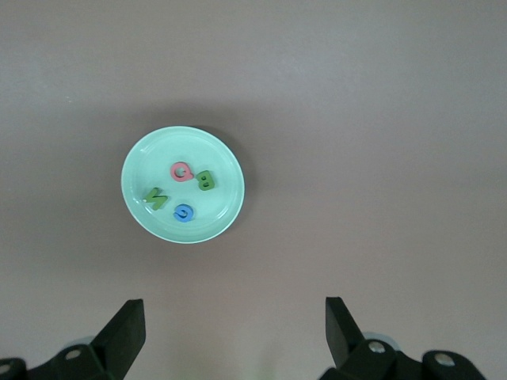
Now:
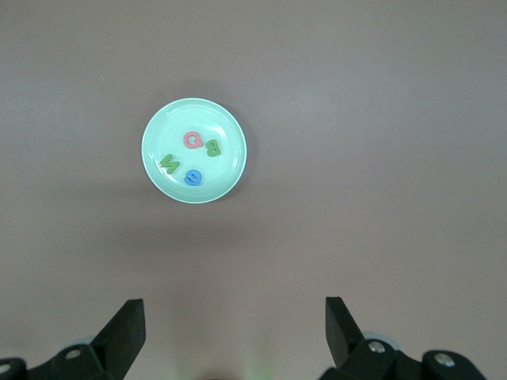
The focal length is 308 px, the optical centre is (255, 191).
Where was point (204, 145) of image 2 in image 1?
[195, 177]
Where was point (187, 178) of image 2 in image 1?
[176, 214]
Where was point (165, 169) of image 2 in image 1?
[150, 205]
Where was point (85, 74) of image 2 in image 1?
[47, 93]
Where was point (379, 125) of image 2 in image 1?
[401, 152]
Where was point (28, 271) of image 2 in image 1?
[10, 308]
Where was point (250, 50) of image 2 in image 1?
[247, 62]
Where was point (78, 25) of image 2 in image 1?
[29, 32]
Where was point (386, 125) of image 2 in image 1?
[409, 152]
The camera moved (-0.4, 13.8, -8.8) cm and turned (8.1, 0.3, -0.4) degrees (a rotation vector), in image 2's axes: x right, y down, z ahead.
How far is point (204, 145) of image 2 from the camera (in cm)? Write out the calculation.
In image 1: (195, 177)
Lens distortion: small
Corrected for the turn = (195, 177) rotated by (-8.1, -0.3, 0.4) degrees = (193, 220)
Disparity in y = 220 − 145 = 75 px
Pixels from centre = 220 − 191 = 29 px
Depth = (focal length × move down − pixels from centre × move ahead) / disparity = (308 × 13.8 − 29 × (-8.8)) / 75 = (4250.4 − (-255.2)) / 75 = 4505.6 / 75 = 60.1 cm
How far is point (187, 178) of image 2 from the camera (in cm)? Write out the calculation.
In image 1: (176, 214)
Lens distortion: small
Corrected for the turn = (176, 214) rotated by (-8.1, -0.3, 0.4) degrees = (172, 258)
Disparity in y = 258 − 178 = 80 px
Pixels from centre = 258 − 191 = 67 px
Depth = (focal length × move down − pixels from centre × move ahead) / disparity = (308 × 13.8 − 67 × (-8.8)) / 80 = (4250.4 − (-589.6)) / 80 = 4840 / 80 = 60.5 cm
